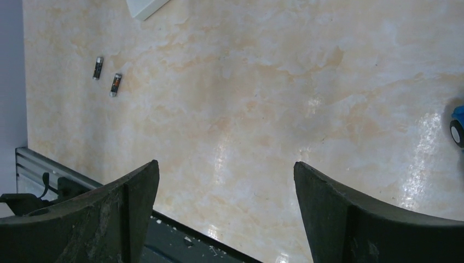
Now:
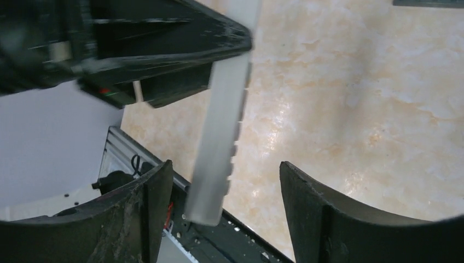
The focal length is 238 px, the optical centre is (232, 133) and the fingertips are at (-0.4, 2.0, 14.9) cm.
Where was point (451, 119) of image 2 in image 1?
[302, 74]
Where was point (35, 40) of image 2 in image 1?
out of view
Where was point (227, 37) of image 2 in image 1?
out of view
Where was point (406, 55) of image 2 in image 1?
[260, 21]
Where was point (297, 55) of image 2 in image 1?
[173, 37]
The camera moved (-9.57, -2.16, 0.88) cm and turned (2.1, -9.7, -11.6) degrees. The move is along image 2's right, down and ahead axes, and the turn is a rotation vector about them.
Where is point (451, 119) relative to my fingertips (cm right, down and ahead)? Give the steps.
Match in image 1: (302, 74)
Lens distortion: small
Corrected for the turn = (302, 74) rotated by (-2.1, 9.7, 11.6) degrees = (358, 100)
Disparity in x = 358 - 451 = -93 px
Pixels from centre = 358 - 232 = 126 px
Depth = (focal length × move right - pixels from centre × move ahead) / disparity = (238 × (-9.57) - 126 × 0.88) / (-93) = (-2277.66 - 110.88) / (-93) = -2388.54 / (-93) = 25.7 cm
Right of the camera ≈ 24.1 cm
Down from the camera ≈ -1.5 cm
From the fingertips = (right, down, depth) - fingertips = (24.1, -1.5, 25.7) - (-0.4, 2.0, 14.9) = (24.5, -3.5, 10.8) cm
Between the fingers? no
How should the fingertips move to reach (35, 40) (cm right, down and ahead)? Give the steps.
Match in image 1: out of view, so can't triangulate
Depth ≈ 13.0 cm
Right of the camera = (x - centre x) × depth / focal length = (35 - 232) × 13.0 / 238 = -10.8 cm
Down from the camera = (y - centre y) × depth / focal length = (40 - 133) × 13.0 / 238 = -5.1 cm
From the fingertips = (right, down, depth) - fingertips = (-10.8, -5.1, 13.0) - (-0.4, 2.0, 14.9) = (-10.4, -7.1, -1.9) cm
Between the fingers? no
